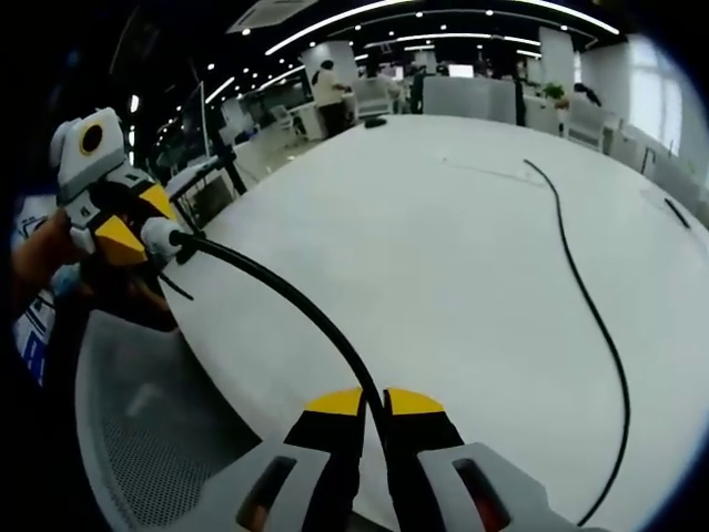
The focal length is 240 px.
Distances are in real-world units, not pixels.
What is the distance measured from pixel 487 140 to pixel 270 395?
2.674 feet

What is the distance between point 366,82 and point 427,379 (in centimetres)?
342.6

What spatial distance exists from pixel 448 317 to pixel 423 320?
0.088 ft

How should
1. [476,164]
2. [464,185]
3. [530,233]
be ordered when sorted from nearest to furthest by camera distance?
[530,233] → [464,185] → [476,164]

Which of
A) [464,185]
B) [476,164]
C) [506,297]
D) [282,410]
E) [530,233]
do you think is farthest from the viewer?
[476,164]

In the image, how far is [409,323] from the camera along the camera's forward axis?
0.750ft

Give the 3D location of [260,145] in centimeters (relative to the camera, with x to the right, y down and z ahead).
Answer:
(-215.4, -273.6, 452.4)

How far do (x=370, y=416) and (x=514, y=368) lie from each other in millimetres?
138

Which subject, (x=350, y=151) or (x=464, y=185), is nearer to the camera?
(x=464, y=185)

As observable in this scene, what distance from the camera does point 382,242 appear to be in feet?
1.067

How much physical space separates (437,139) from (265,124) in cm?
571.7

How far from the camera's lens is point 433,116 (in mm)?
886

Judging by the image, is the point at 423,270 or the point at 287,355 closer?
the point at 287,355

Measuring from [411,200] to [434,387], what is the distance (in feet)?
1.007

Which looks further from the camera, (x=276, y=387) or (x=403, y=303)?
(x=403, y=303)

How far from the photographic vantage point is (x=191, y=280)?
0.387 meters

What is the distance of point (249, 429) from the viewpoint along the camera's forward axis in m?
0.191

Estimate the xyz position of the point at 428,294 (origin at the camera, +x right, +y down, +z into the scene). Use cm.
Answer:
(8.1, 3.1, 24.7)

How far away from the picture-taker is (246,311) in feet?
0.959

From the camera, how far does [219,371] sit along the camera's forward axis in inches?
9.17

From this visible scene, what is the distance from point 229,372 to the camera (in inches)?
9.04

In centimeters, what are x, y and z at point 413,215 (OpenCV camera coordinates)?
(9.1, -8.0, 35.5)

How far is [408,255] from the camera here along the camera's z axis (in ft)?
0.969
